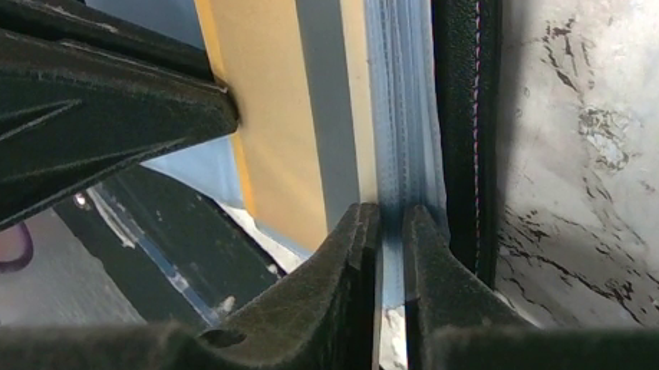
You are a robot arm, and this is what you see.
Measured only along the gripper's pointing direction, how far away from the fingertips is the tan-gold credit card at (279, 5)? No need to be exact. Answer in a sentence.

Along the tool axis, the tan-gold credit card at (279, 5) sits beyond the tool tip by 3 centimeters.

